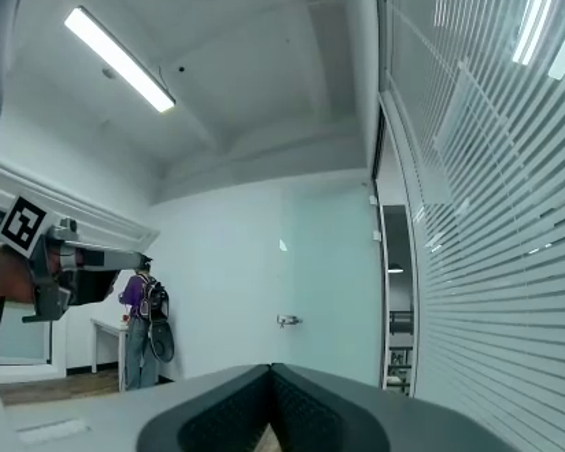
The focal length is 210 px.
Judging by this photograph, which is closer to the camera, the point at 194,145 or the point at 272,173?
the point at 272,173

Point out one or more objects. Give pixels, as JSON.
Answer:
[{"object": "backpack", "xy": [148, 314]}]

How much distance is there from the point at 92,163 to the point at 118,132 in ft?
2.05

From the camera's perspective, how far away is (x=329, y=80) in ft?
6.82

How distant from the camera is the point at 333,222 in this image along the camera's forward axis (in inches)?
78.03

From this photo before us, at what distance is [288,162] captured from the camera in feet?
8.11

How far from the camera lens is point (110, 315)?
2.18 metres

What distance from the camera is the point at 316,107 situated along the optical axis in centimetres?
232.6

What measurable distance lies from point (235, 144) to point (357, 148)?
1.67 m

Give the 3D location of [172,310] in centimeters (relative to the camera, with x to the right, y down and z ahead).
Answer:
(-137.7, 101.0, 221.4)

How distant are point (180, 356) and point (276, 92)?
10.736ft

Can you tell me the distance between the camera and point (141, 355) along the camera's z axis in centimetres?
166.9

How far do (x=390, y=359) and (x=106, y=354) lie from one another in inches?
138.83

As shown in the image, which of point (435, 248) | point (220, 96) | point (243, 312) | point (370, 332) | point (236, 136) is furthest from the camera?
point (236, 136)

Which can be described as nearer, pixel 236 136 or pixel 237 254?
pixel 237 254

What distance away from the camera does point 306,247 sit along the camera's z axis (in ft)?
6.48

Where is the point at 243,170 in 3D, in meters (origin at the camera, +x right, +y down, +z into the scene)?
(-0.495, -0.724, 2.664)

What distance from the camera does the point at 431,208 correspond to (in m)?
0.59
